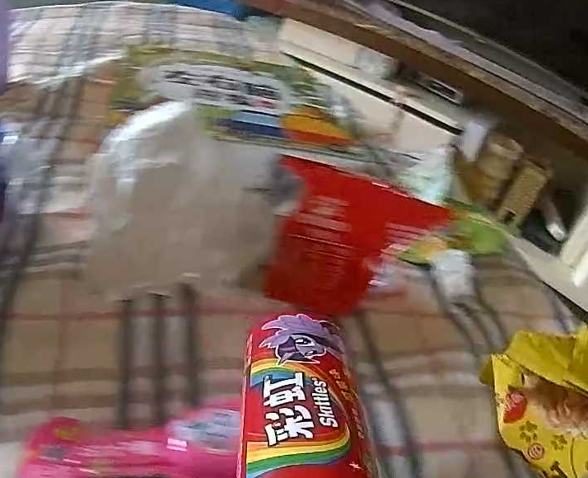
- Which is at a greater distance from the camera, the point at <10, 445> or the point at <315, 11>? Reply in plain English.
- the point at <315, 11>
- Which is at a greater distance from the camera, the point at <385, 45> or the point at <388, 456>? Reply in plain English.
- the point at <385, 45>
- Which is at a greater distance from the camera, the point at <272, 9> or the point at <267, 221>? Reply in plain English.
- the point at <272, 9>
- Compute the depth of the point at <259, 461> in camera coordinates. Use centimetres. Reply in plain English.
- Roughly 10.4 cm.
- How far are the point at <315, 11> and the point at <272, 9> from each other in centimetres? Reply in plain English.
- Straight line: 12.1 cm.
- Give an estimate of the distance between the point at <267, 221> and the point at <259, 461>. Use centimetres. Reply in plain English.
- ~12.6 cm
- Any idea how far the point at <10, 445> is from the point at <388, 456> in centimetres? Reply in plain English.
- Close to 13.9 cm.
